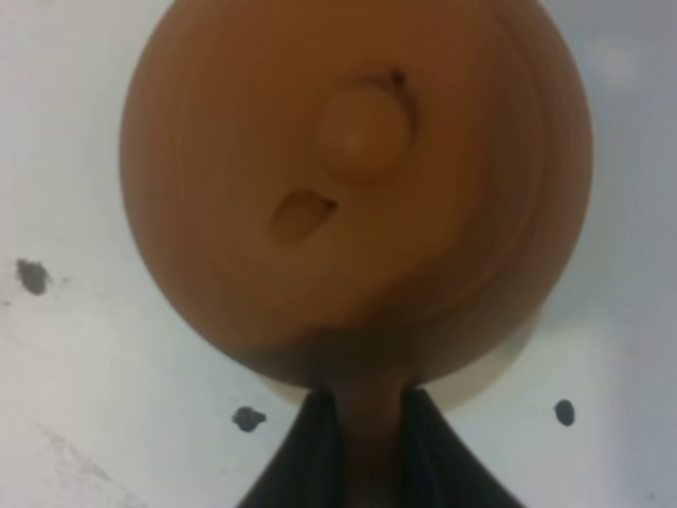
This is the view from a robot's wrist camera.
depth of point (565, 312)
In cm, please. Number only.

21.9

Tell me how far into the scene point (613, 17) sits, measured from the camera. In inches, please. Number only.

8.0

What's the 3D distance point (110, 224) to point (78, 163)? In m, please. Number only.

0.021

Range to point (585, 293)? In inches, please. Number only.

8.6

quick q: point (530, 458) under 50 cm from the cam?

yes

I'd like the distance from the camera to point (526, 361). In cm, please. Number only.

22.0

